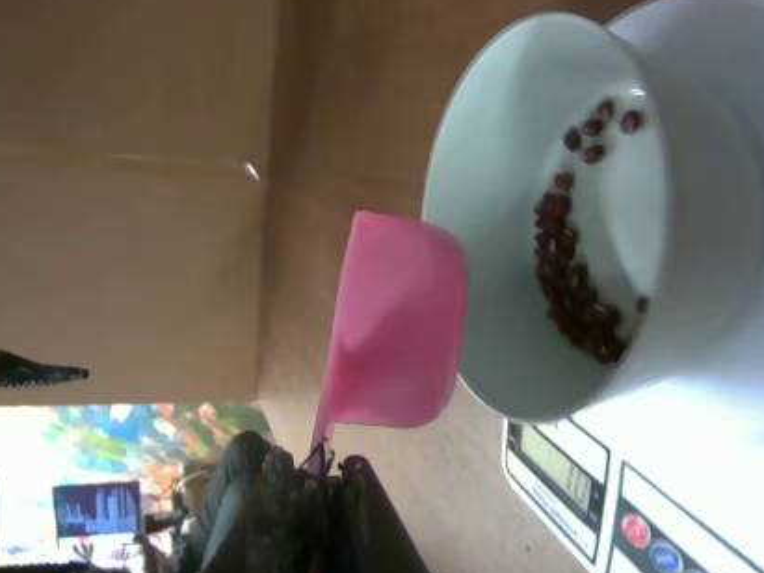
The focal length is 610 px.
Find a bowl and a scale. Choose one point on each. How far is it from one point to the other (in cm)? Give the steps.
Bowl: pixel (666, 214), depth ≈ 12.9 cm
Scale: pixel (720, 486), depth ≈ 18.4 cm
Offset in the image plane ≈ 9.2 cm
Depth offset = 18.4 - 12.9 = 5.5 cm
Distance = √(offset in the image plane² + depth offset²) = √(9.2² + 5.5²) = 10.7 cm
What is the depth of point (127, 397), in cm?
100.5
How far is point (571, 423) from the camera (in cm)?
25.0
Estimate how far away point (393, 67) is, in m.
0.490
